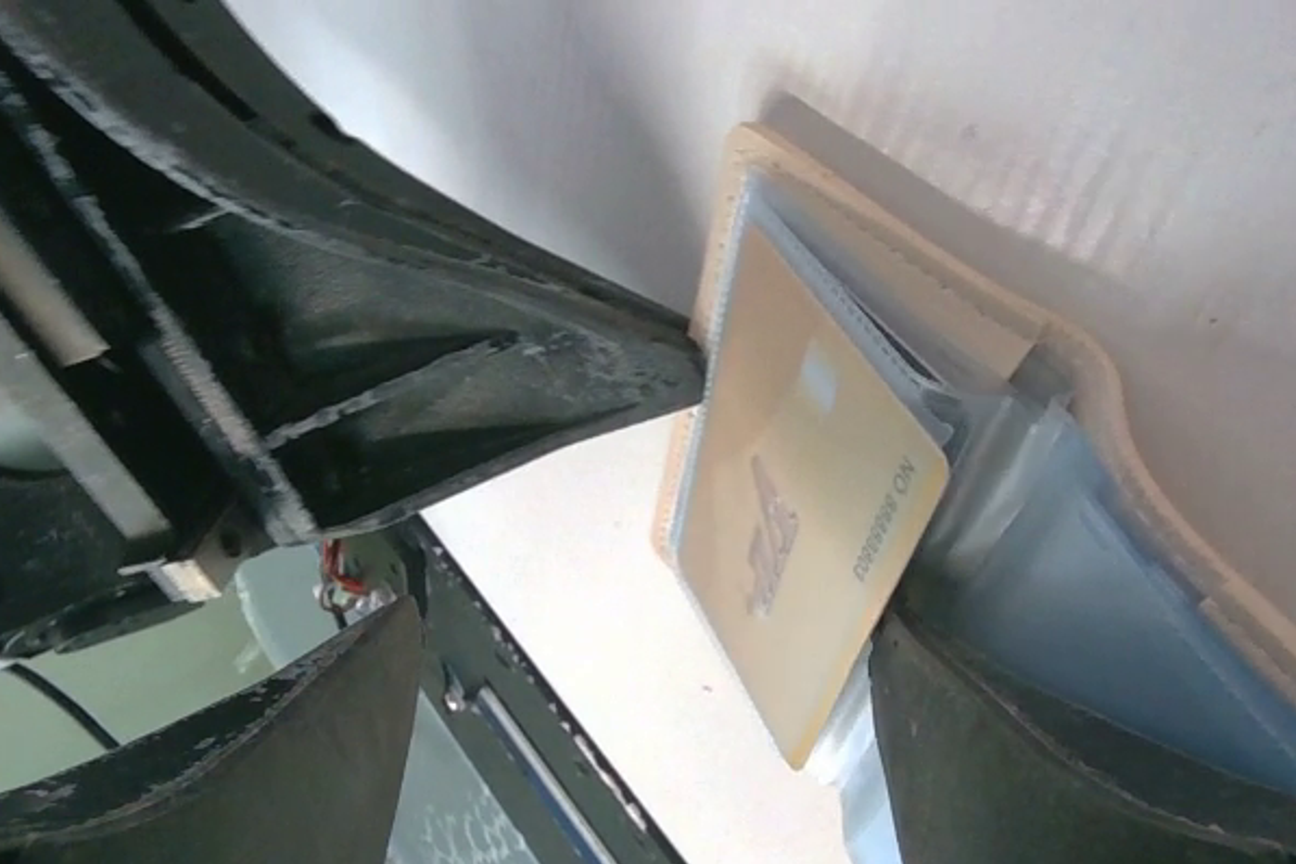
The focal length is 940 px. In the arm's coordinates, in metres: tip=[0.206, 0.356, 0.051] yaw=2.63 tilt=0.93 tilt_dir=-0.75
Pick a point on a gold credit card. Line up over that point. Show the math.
Gold credit card: pixel (815, 478)
Spot straight below the gripper: (773, 555)
Error right in the image ≈ 0.007 m
Error up in the image ≈ 0.021 m
Image right, in the arm's axes = (cos(yaw), sin(yaw)) = (cos(2.63), sin(2.63)) = (-0.872, 0.490)
Image up, in the arm's axes = (-sin(yaw), cos(yaw)) = (-0.490, -0.872)
Move = error right × image right + error up × image up = 0.007 × (-0.872, 0.490) + 0.021 × (-0.490, -0.872) = (-0.016, -0.015) m
Goal = tip + move = (0.206, 0.356) + (-0.016, -0.015) = (0.190, 0.341) m
Length of the move = √((-0.016)² + (-0.015)²) = 0.022 m
Lined up before moving (within 0.02 m)? 0.022 ≥ 0.02, so no
